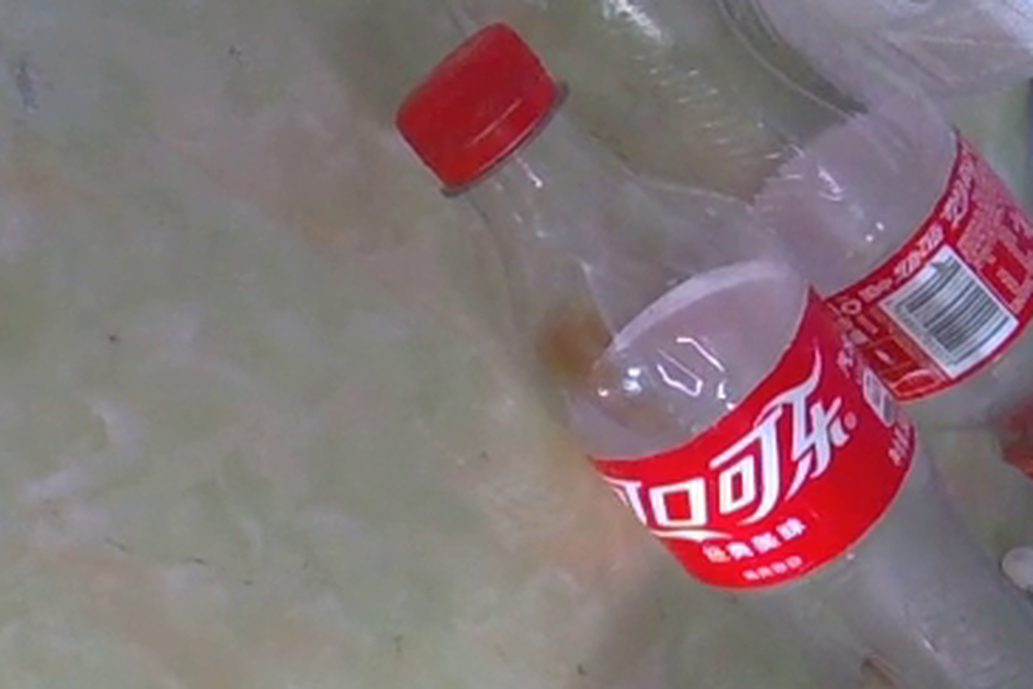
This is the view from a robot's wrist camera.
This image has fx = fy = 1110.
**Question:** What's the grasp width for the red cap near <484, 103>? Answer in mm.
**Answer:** about 30 mm

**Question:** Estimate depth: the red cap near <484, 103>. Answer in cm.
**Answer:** about 21 cm

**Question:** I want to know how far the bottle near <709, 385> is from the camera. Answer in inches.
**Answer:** about 9 in

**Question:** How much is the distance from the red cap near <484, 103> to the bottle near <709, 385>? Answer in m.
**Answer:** about 0.07 m

